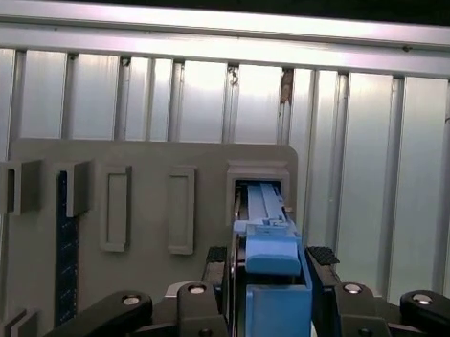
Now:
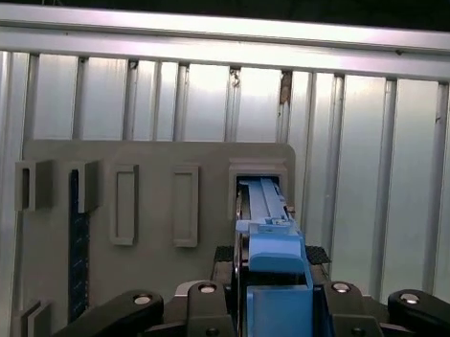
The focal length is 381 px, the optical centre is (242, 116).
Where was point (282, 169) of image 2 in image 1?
[284, 173]
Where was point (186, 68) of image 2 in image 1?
[181, 65]
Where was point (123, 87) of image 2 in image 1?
[114, 85]
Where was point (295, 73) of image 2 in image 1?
[296, 70]
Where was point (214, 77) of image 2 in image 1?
[211, 74]
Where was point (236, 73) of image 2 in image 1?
[235, 70]
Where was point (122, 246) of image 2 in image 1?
[113, 252]
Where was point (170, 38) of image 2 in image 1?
[165, 34]
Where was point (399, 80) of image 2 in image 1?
[407, 78]
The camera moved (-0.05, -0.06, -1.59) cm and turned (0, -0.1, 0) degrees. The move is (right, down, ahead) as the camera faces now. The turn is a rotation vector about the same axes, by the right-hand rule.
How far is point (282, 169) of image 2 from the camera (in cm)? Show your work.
In image 1: (284, 173)
Lens distortion: small
Corrected for the turn = (284, 173) rotated by (0, 0.1, 0) degrees = (285, 173)
Shift in y = 173 - 169 = 4 px, too small to triangulate
Depth by eye ≈ 25.5 cm
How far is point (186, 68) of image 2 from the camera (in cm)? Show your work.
In image 1: (181, 65)
Lens distortion: small
Corrected for the turn = (181, 65) rotated by (0, 0.1, 0) degrees = (182, 65)
Shift in x = 182 - 186 = -4 px, too small to triangulate
Depth by eye ≈ 30.0 cm
